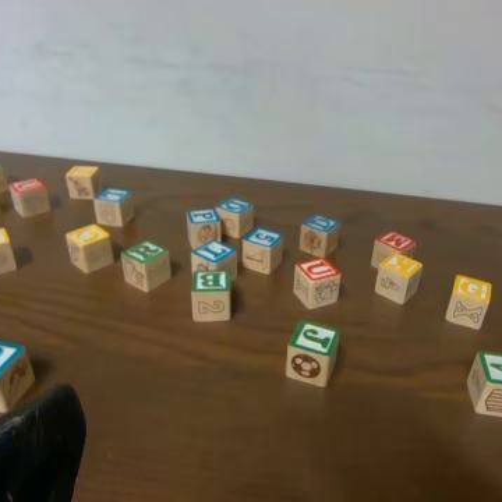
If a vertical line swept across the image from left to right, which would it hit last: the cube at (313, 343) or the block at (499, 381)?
the block
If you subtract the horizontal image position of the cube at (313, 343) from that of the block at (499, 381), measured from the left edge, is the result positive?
yes
